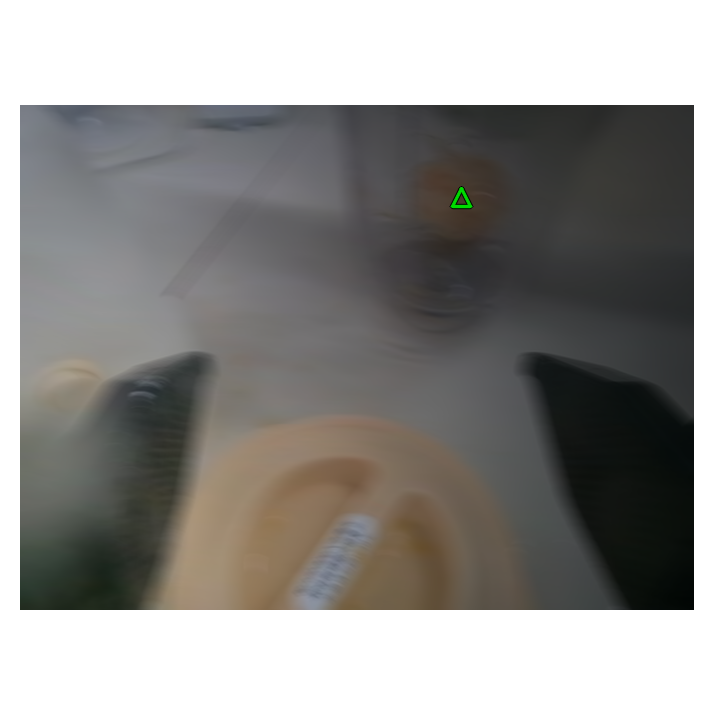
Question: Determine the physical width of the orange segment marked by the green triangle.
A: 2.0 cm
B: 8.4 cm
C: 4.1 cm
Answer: C: 4.1 cm

